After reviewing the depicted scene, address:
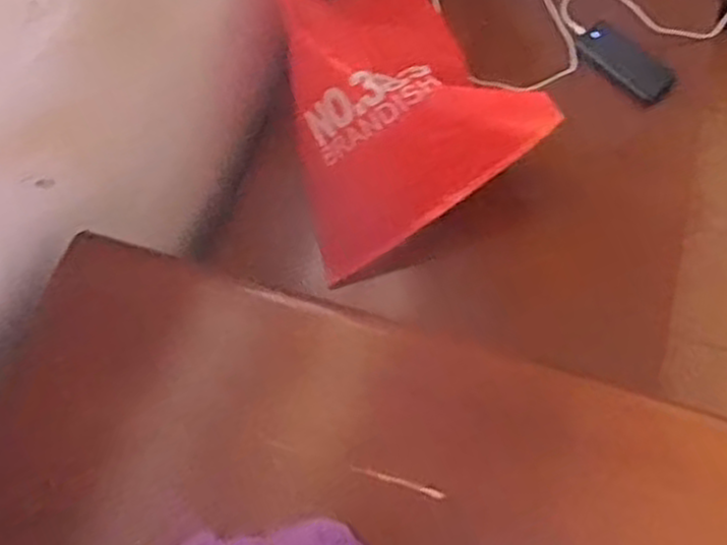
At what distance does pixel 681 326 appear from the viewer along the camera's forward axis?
129.7 cm

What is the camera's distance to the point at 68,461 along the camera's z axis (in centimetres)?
73.7

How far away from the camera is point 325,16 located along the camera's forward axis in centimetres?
108.6

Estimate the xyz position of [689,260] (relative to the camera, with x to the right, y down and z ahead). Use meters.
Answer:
(0.566, -0.024, 1.322)

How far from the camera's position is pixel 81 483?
742 mm

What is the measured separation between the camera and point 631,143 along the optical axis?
113.1 centimetres

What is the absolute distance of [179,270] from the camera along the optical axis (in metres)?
0.767

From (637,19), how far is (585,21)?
79 mm

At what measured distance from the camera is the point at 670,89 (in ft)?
3.661

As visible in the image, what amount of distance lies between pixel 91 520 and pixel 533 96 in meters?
0.700

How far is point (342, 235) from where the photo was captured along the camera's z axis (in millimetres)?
1075

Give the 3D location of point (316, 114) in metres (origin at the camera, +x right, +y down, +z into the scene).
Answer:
(-0.058, -0.207, 0.996)

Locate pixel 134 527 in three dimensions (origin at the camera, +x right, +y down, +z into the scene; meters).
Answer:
(-0.199, 0.220, 0.743)

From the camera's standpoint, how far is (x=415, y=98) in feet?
3.119
